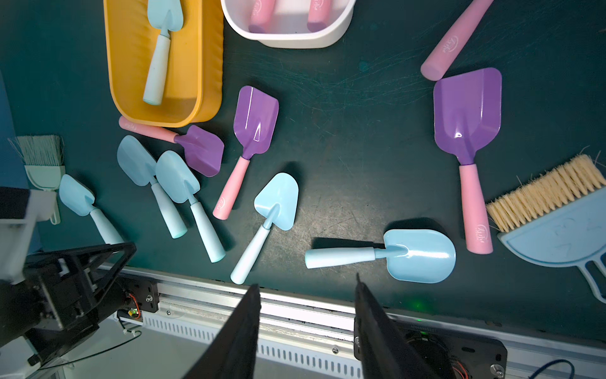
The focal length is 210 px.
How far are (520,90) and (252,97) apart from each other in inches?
13.09

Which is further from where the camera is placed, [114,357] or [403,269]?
[114,357]

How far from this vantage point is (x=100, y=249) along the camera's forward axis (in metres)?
0.274

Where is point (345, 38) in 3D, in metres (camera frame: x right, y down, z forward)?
(0.056, -0.175, 0.284)

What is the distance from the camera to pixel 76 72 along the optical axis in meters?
0.415

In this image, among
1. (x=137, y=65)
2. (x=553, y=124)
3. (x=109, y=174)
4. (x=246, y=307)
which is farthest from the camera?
(x=109, y=174)

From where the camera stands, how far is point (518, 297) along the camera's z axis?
0.278m

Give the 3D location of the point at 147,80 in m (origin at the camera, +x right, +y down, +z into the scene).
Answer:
(-0.250, -0.149, 0.342)

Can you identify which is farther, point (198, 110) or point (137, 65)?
point (137, 65)

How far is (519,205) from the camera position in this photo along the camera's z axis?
256mm

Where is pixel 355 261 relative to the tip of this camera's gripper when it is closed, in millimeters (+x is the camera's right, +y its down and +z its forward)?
(76, 59, 213)

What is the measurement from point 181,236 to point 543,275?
53.9 cm

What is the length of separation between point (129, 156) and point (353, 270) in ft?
1.456

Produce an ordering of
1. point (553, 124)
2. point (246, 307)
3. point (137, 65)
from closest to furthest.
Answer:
point (246, 307) → point (553, 124) → point (137, 65)

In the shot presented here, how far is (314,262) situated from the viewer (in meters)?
0.313

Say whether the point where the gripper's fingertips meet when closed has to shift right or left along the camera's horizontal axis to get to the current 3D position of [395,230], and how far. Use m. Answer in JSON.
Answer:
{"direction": "right", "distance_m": 0.130}

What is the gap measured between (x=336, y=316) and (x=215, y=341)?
337mm

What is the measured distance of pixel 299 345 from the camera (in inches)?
14.84

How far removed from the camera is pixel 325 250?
1.046 ft

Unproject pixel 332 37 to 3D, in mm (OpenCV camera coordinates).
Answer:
(35, -158, 253)

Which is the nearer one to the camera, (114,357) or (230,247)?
(230,247)

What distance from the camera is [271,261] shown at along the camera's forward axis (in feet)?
1.205

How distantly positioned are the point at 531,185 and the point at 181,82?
51.2 centimetres

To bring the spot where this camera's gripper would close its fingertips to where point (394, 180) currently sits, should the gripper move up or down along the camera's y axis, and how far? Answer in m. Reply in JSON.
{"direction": "up", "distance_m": 0.050}

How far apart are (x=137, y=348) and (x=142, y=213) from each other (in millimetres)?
324

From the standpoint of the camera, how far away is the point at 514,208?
258mm

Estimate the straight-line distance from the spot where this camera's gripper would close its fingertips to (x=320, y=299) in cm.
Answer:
29.4
